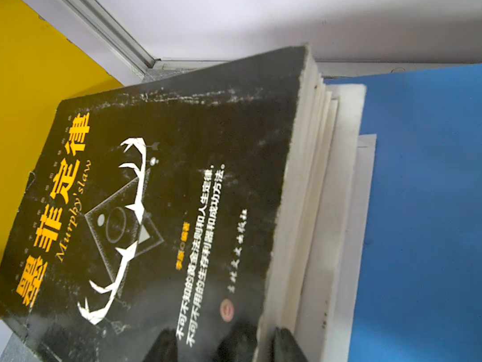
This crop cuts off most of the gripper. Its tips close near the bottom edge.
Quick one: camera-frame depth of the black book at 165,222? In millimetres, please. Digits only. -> 121
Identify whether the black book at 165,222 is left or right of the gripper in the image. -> left
